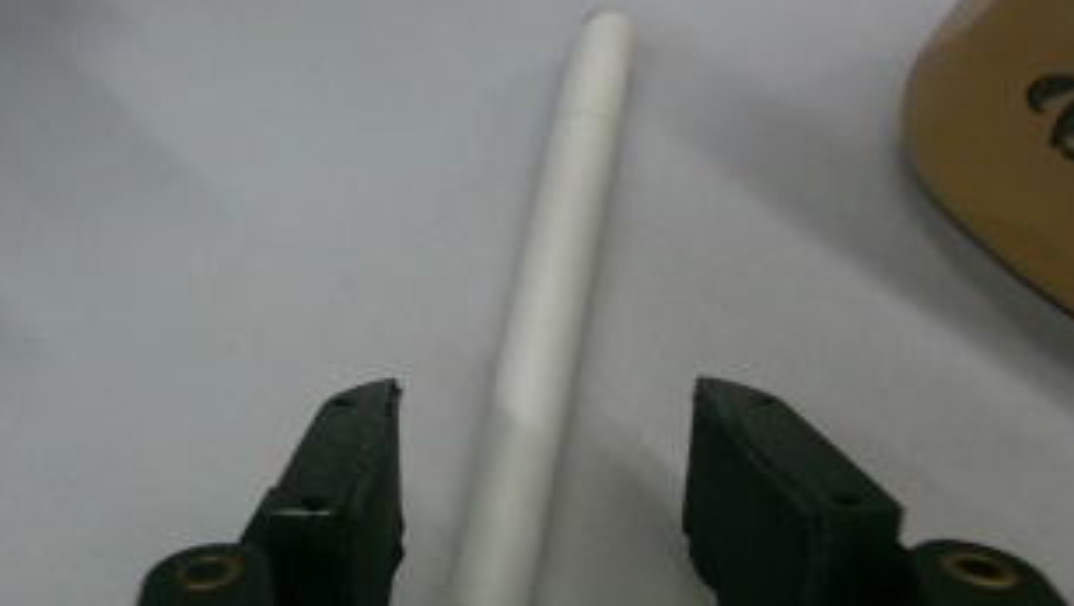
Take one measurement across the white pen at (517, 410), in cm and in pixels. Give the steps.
Physical size ≈ 1.2 cm
Endpoints: (492, 405), (564, 420)
Apparent size = √((564 - 492)² + (420 - 405)²) = 74 px
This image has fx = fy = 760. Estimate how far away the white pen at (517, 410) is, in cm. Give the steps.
Depth = focal length × physical size / apparent size = 760 × 1.2 / 74 = 12.3 cm
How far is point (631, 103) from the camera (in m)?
0.155
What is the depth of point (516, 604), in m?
0.115
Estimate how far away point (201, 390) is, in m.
0.136
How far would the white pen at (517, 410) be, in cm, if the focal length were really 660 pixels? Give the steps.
Depth = focal length × physical size / apparent size = 660 × 1.2 / 74 = 10.7 cm
